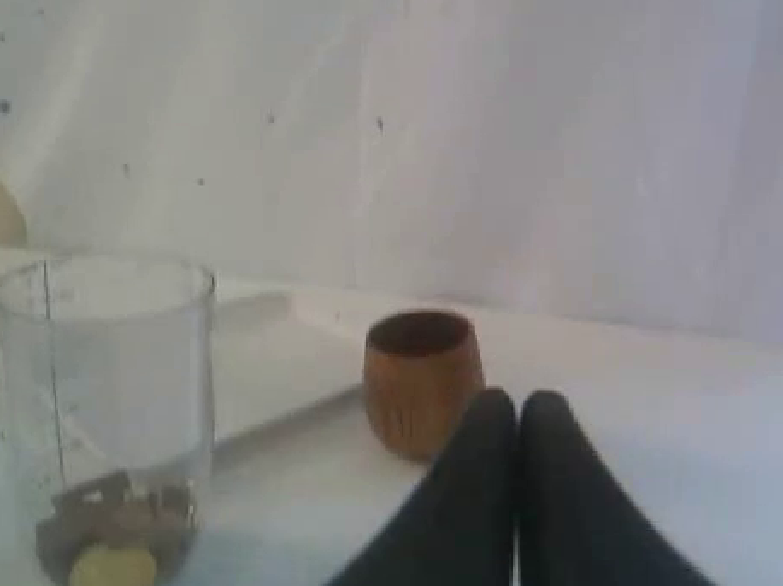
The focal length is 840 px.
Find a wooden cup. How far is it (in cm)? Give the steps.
Position in the image: (424, 368)
Edges: (365, 385), (482, 385)
Size in the image = 482 - 365 = 117 px
Real size ~ 7.4 cm
Depth = focal length * real size / size in the image = 840 * 7.4 / 117 = 53.1 cm
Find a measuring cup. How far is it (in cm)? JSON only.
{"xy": [101, 337], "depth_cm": 32.5}
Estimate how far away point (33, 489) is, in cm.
34.5
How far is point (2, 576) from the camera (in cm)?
39.7
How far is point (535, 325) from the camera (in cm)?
75.5
